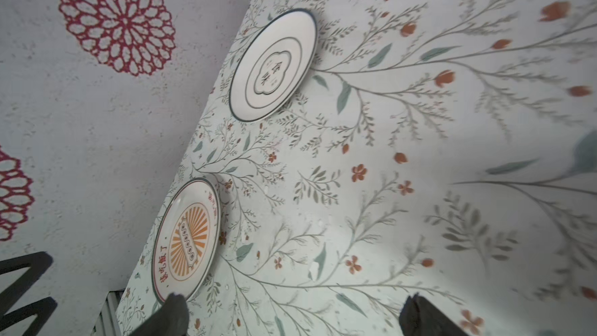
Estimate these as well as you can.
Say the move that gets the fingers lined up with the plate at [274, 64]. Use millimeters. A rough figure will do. left 43 mm; up 83 mm
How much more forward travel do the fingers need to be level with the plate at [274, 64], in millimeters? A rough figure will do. approx. 335 mm
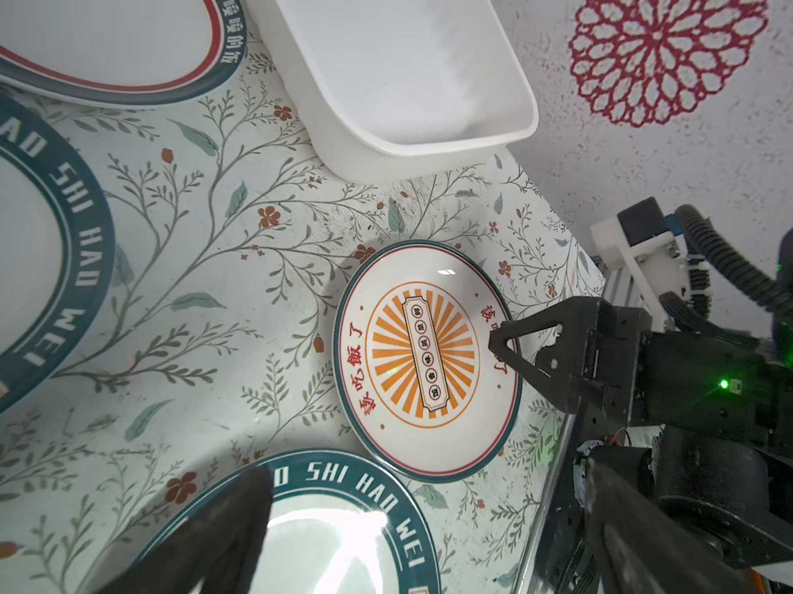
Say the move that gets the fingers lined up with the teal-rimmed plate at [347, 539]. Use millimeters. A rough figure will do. left 54 mm; down 142 mm
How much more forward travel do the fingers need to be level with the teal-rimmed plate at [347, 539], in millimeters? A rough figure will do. approx. 62 mm
